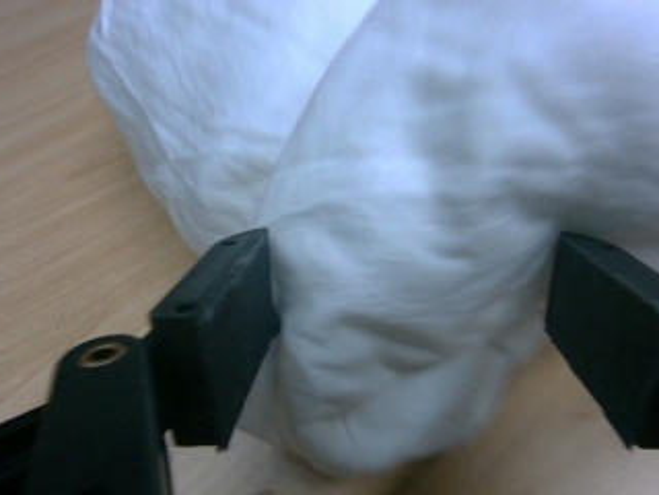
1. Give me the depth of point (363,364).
10.0 centimetres
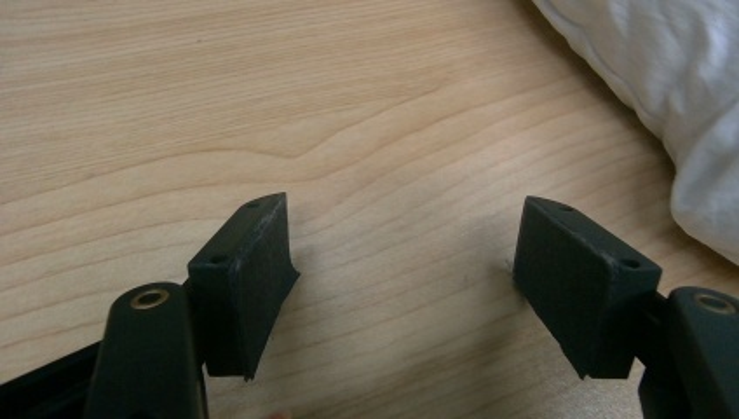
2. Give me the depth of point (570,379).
10.9 centimetres
